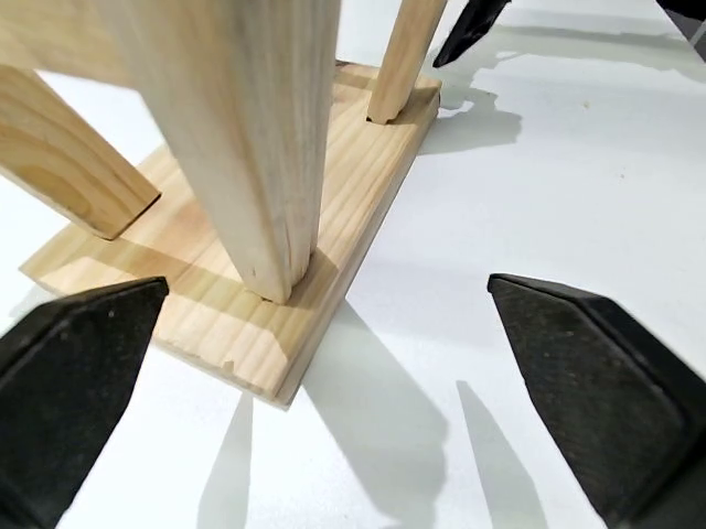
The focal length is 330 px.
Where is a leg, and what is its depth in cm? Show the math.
Location: (52, 153)
Endpoints: (25, 187), (86, 123)
Size in pixels = sqrt((86 - 25)^2 + (187 - 123)^2) = 88 px
Physical size ≈ 3.8 cm
Distance from the camera = focal length * physical size / size in pixels = 330 * 3.8 / 88 = 14.2 cm
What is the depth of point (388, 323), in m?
0.16
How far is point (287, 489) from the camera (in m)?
0.12
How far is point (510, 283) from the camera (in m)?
0.09
